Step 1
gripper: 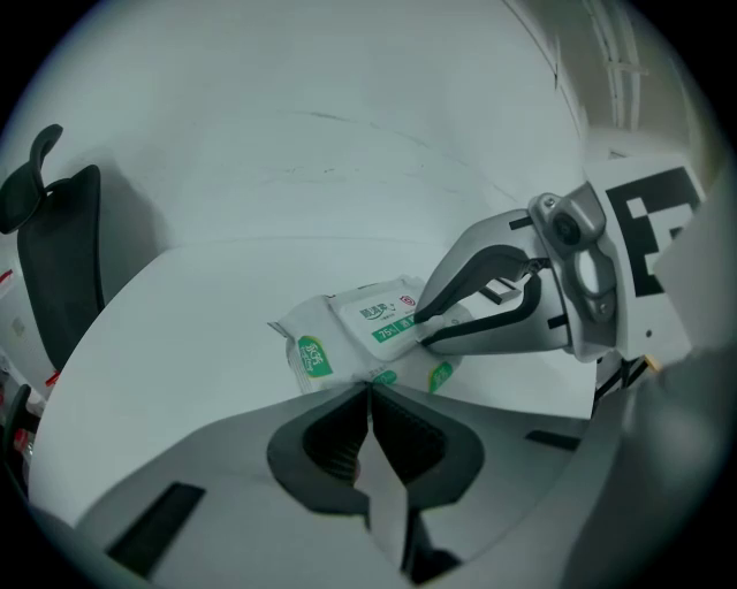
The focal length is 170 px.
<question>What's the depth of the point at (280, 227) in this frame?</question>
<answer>about 40.0 centimeters</answer>
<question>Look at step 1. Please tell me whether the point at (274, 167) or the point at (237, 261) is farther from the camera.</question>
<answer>the point at (274, 167)</answer>
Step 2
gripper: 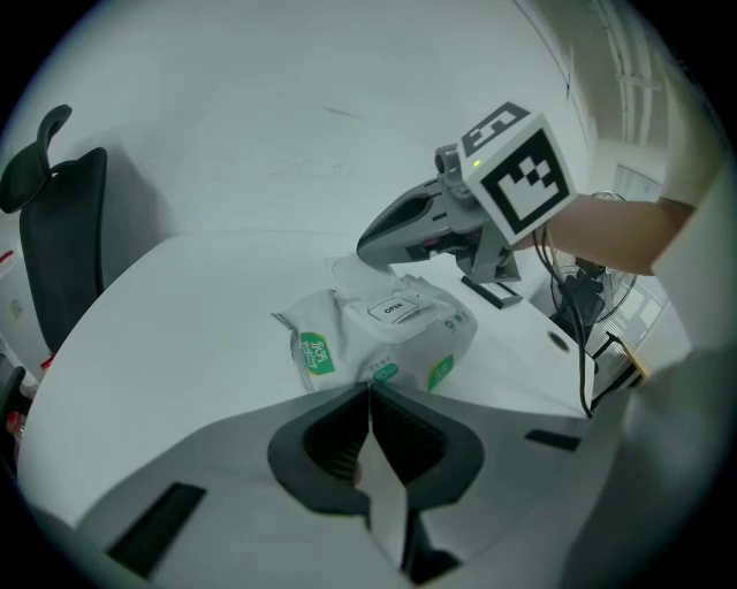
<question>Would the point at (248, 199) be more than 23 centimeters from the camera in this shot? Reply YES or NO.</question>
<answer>YES</answer>
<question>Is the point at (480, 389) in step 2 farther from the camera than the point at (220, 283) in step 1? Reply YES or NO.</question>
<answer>NO</answer>
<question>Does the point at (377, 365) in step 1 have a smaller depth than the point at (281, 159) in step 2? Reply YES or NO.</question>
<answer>YES</answer>
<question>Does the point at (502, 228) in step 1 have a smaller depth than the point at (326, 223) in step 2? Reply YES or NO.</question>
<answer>YES</answer>
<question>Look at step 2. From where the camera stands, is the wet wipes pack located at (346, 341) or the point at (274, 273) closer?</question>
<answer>the wet wipes pack located at (346, 341)</answer>
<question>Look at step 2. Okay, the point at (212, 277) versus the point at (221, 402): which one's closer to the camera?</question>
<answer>the point at (221, 402)</answer>
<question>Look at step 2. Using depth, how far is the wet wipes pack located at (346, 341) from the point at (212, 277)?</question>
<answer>about 21.5 centimeters</answer>
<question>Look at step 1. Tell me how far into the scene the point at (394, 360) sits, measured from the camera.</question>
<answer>about 11.8 centimeters</answer>
